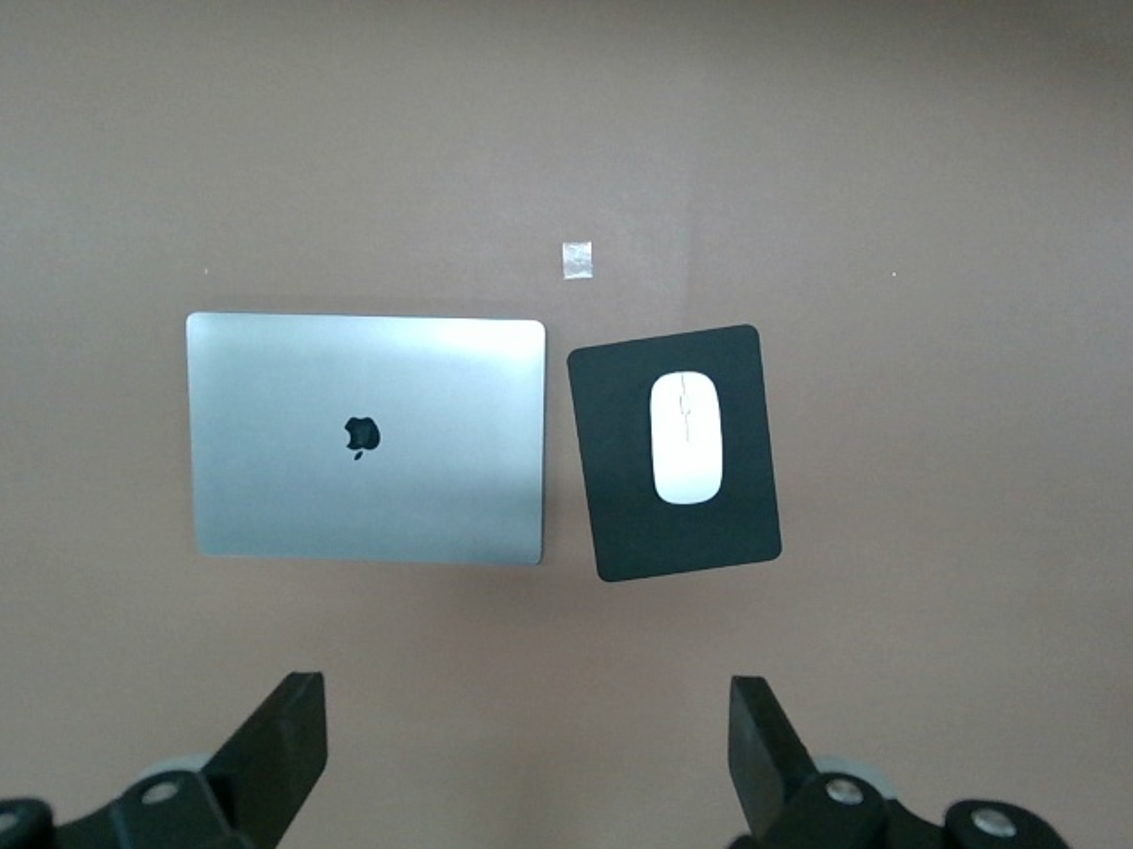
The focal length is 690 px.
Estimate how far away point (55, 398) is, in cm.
59.5
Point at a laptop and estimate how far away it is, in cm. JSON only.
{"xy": [367, 441], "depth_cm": 58.4}
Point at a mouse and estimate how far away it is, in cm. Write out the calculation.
Pixel: (689, 437)
Opposite edges: (684, 372), (689, 502)
Size in the image = √((689 - 684)² + (502 - 372)²) = 130 px
Physical size ≈ 11.3 cm
Distance = focal length × physical size / size in the image = 690 × 11.3 / 130 = 60.0 cm
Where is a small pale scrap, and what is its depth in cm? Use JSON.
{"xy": [576, 260], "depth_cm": 57.4}
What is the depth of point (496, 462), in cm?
58.5
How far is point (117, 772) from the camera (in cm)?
63.7
